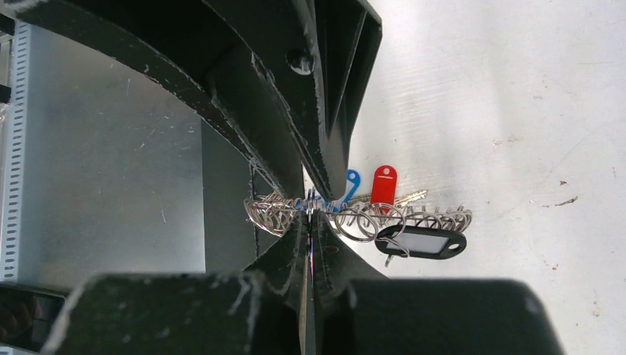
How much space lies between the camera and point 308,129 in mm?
110

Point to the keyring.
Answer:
(413, 219)

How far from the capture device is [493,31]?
29.6 centimetres

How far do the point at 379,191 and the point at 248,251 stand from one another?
155 millimetres

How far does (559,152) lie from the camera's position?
10.50 inches

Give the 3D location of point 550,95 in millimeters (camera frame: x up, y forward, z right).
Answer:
(74, 274, 206)

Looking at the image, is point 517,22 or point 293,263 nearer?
point 293,263

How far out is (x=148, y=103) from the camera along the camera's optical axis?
0.42 meters

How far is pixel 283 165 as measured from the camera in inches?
5.62

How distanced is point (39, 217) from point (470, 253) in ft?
1.87

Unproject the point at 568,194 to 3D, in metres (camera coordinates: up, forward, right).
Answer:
(-0.012, 0.261, 0.211)

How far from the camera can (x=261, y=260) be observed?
8.8cm

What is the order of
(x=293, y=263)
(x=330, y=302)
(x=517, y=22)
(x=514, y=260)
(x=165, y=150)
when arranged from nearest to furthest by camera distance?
1. (x=330, y=302)
2. (x=293, y=263)
3. (x=514, y=260)
4. (x=517, y=22)
5. (x=165, y=150)

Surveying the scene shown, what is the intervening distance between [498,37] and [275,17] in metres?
0.30

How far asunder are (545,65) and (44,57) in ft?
2.23

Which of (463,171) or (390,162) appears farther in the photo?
(390,162)

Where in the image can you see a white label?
[421, 242]

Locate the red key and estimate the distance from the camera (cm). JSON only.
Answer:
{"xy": [384, 183], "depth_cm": 30.4}

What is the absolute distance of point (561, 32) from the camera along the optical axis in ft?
0.91

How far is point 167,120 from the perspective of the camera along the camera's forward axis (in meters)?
0.41

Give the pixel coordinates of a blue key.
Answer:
[351,181]
